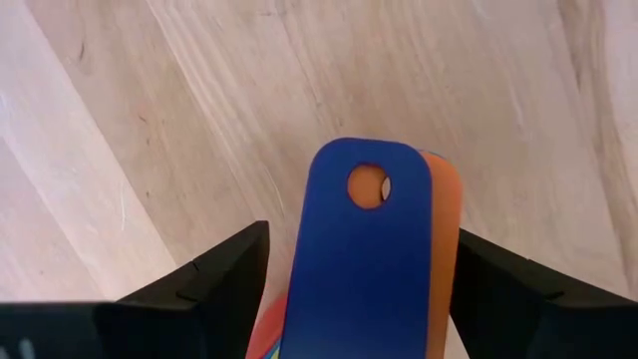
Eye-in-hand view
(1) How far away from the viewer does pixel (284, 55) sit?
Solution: 0.126 meters
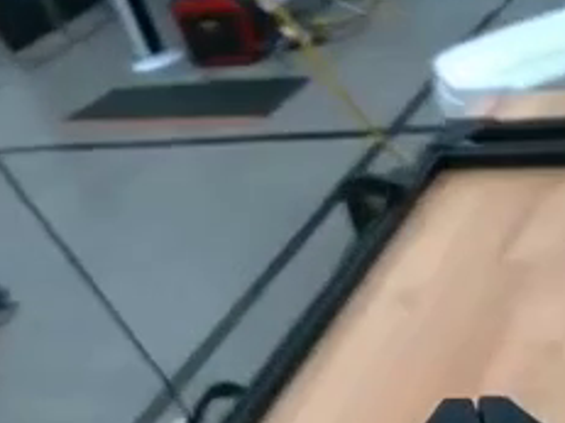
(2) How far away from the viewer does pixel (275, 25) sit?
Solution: 4.561 meters
